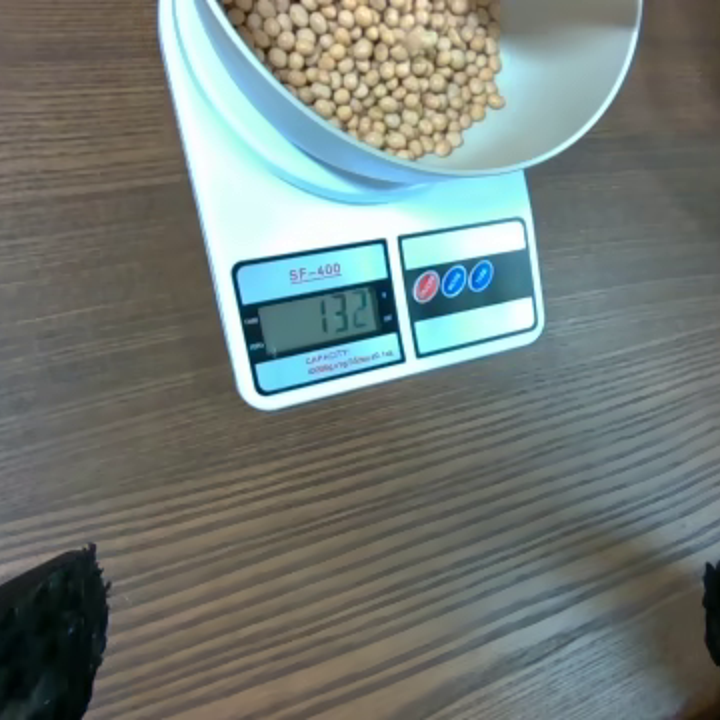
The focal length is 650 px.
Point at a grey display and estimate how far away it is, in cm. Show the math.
Position in the image: (315, 321)
Edges: (262, 332), (377, 307)
Apparent size = √((377 - 262)² + (332 - 307)²) = 118 px
Physical size ≈ 5.1 cm
Depth = focal length · physical size / apparent size = 650 · 5.1 / 118 = 28.1 cm
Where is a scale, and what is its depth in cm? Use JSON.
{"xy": [377, 273], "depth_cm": 28.3}
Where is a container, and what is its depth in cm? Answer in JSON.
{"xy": [569, 41], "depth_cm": 26.1}
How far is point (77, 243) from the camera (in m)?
0.253
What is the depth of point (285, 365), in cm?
27.0
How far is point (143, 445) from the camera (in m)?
0.262
